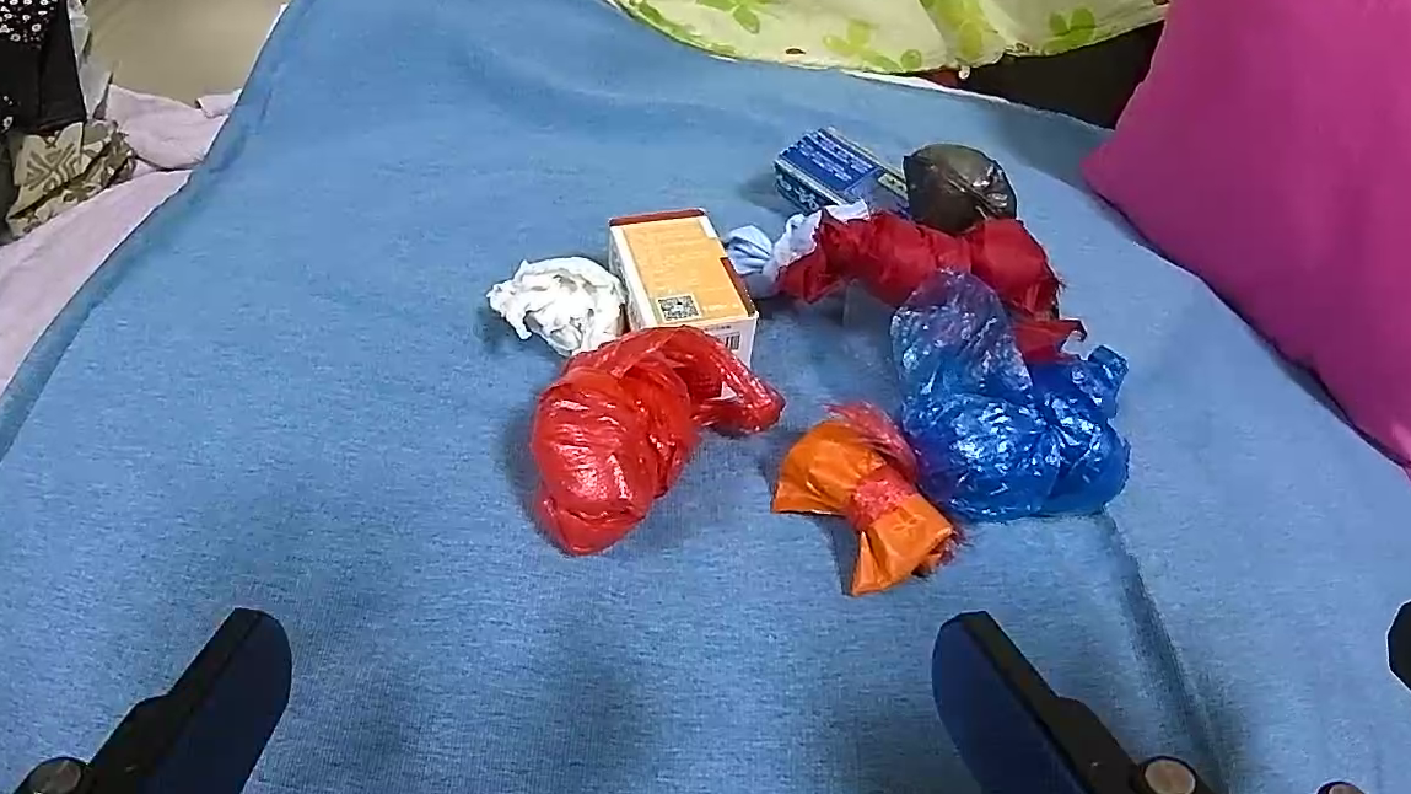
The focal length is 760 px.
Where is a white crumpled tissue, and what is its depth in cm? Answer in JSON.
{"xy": [556, 302], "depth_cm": 31.8}
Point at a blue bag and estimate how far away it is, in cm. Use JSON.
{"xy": [1008, 407], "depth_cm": 24.9}
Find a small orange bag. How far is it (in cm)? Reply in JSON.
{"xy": [870, 499], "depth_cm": 25.9}
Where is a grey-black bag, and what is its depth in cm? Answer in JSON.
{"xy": [959, 182], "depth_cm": 33.2}
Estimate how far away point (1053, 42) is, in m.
0.725
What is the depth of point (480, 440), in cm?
30.2
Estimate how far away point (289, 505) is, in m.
0.272
